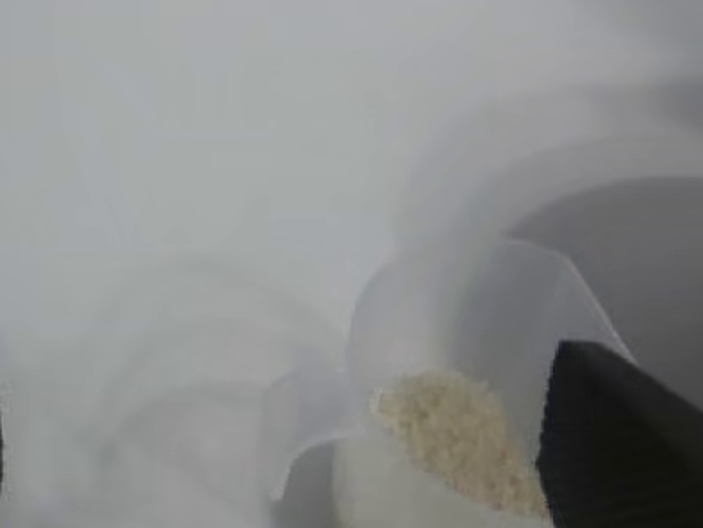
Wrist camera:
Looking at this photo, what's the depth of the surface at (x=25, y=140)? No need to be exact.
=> It's 34 cm away.
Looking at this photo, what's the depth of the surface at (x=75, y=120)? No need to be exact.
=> It's 35 cm away.
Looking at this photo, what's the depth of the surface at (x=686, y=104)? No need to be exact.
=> It's 41 cm away.
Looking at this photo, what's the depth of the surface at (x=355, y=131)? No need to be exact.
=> It's 37 cm away.
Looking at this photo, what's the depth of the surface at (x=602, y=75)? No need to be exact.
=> It's 41 cm away.
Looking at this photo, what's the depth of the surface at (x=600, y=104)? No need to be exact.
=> It's 40 cm away.
